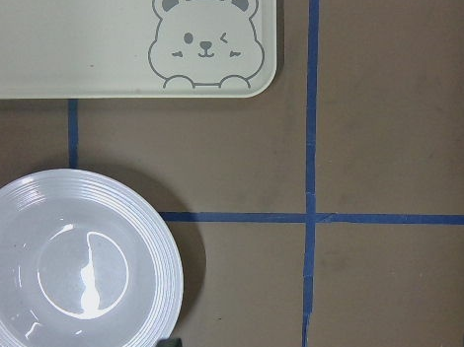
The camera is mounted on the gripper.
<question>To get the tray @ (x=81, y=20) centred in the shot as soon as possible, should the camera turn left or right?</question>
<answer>left</answer>
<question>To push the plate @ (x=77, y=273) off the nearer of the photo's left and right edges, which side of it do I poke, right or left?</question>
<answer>right</answer>
